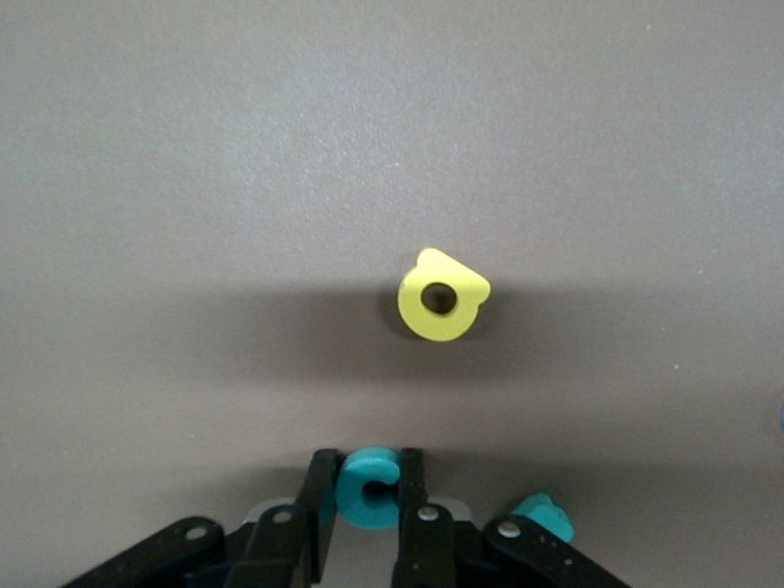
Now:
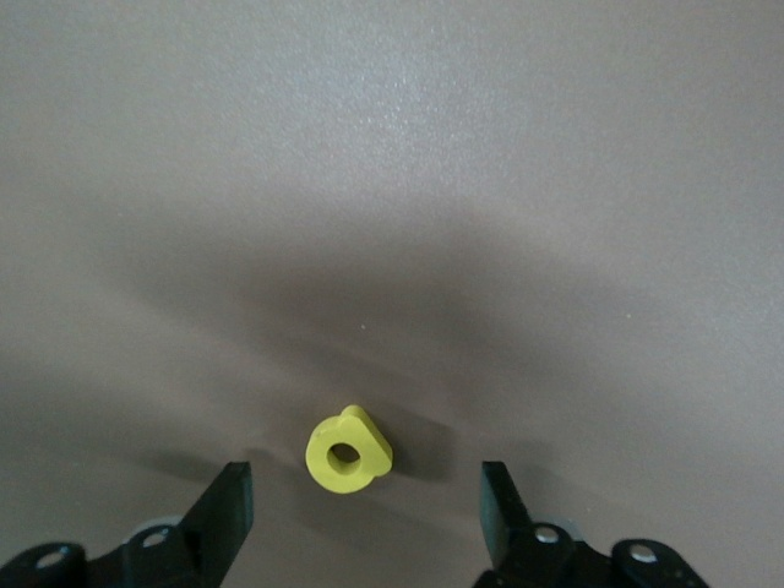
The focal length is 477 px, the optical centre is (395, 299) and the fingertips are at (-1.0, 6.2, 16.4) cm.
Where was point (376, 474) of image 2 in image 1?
[479, 302]
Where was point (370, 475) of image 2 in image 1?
[474, 306]
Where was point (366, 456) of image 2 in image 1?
[461, 285]
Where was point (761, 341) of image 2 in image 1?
out of view
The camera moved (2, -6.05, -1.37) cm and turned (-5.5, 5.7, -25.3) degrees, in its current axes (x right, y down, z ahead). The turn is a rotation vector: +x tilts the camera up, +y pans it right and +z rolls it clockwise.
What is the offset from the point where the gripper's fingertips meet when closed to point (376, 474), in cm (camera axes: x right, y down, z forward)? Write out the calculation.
Same point in image 1: (479, 302)
Lens distortion: small
Without the rotation = (479, 302) rotated by (5.5, -5.7, 25.3) degrees = (433, 283)
Disparity in y = 283 − 474 = -191 px
Pixels from centre = 283 − 299 = -16 px
Depth = (focal length × move down − pixels from centre × move ahead) / disparity = (477 × (-6.05) − (-16) × (-1.37)) / (-191) = (-2885.85 − 21.92) / (-191) = -2907.77 / (-191) = 15.2 cm
Right of the camera = (x − centre x) × depth / focal length = (376 − 395) × 15.2 / 477 = -0.6 cm
Down from the camera = (y − centre y) × depth / focal length = (474 − 299) × 15.2 / 477 = 5.6 cm
From the fingertips = (right, down, depth) − fingertips = (-0.6, 5.6, 15.2) − (-1.0, 6.2, 16.4) = (0.4, -0.6, -1.2) cm
Is that point where the fingertips would close? yes
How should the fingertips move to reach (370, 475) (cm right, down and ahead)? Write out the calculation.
Same point in image 1: (474, 306)
Lens distortion: small
Without the rotation = (474, 306) rotated by (5.5, -5.7, 25.3) degrees = (427, 284)
Disparity in y = 284 − 475 = -191 px
Pixels from centre = 284 − 299 = -15 px
Depth = (focal length × move down − pixels from centre × move ahead) / disparity = (477 × (-6.05) − (-15) × (-1.37)) / (-191) = (-2885.85 − 20.55) / (-191) = -2906.4 / (-191) = 15.2 cm
Right of the camera = (x − centre x) × depth / focal length = (370 − 395) × 15.2 / 477 = -0.8 cm
Down from the camera = (y − centre y) × depth / focal length = (475 − 299) × 15.2 / 477 = 5.6 cm
From the fingertips = (right, down, depth) − fingertips = (-0.8, 5.6, 15.2) − (-1.0, 6.2, 16.4) = (0.2, -0.6, -1.2) cm
Is that point where the fingertips would close? yes
